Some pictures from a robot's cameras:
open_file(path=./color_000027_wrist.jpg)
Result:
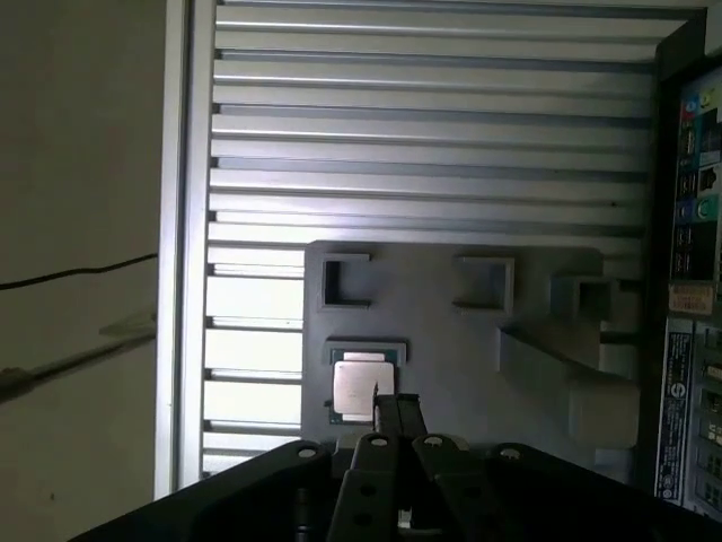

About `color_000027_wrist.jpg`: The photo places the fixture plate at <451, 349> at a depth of 0.326 m.
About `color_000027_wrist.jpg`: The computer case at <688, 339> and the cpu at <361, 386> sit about 0.231 m from each other.
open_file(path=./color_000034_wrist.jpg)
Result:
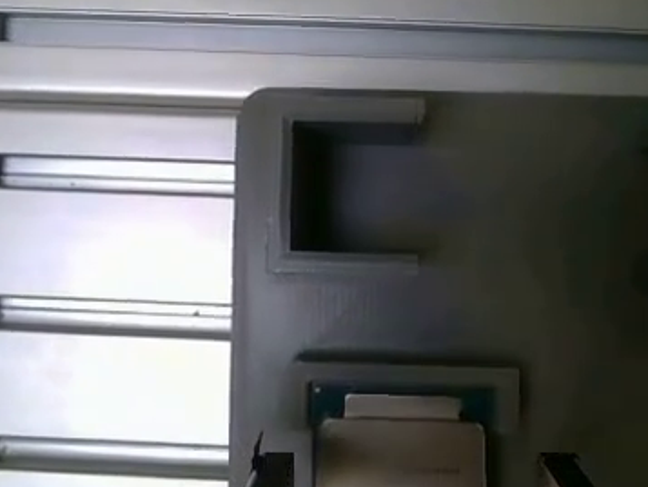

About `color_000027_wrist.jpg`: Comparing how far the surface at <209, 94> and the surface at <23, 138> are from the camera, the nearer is the surface at <209, 94>.
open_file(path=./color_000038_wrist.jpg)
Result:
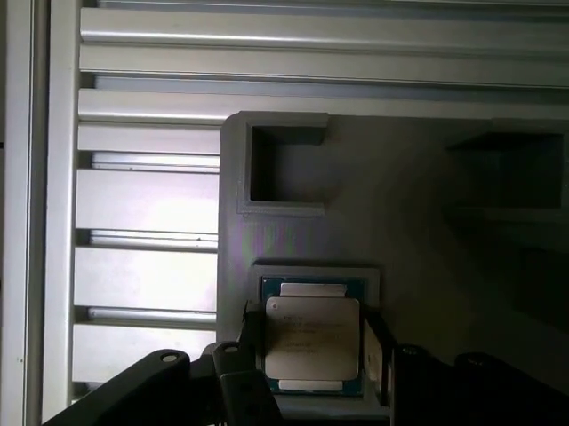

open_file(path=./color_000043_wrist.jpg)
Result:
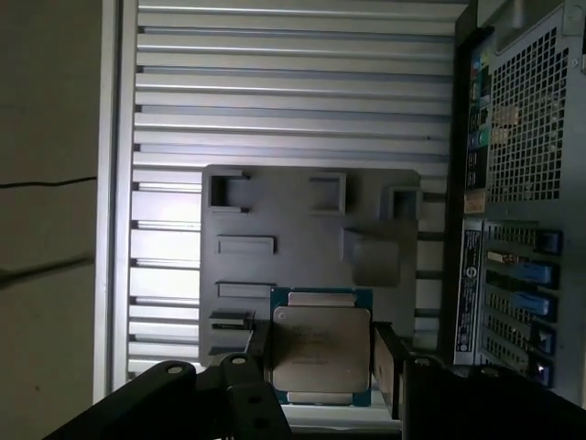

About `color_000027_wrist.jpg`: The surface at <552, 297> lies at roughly 0.320 m from the camera.
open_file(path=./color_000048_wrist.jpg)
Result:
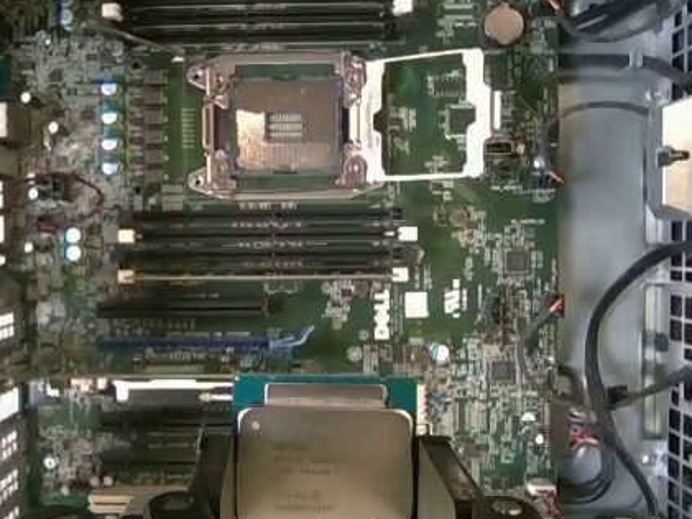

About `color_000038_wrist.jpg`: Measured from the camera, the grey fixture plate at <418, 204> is 0.167 m away.
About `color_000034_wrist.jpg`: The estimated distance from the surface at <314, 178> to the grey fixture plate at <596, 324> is 0.084 m.
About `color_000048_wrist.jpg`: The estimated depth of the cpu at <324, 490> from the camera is 0.159 m.
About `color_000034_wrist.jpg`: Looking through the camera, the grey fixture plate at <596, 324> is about 0.187 m away.
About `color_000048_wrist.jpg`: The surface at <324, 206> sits 0.344 m from the camera.
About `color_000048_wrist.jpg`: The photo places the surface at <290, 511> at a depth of 0.158 m.
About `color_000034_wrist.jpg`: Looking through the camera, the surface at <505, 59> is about 0.194 m away.
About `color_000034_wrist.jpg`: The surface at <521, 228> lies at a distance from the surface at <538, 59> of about 0.047 m.
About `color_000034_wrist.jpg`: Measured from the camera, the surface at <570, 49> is 0.194 m away.
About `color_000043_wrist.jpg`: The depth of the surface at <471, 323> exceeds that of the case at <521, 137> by 0.088 m.
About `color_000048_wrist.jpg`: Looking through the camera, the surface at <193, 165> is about 0.338 m away.
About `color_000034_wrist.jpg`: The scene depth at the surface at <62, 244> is 0.204 m.
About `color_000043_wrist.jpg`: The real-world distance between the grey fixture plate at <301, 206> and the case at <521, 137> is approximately 0.193 m.
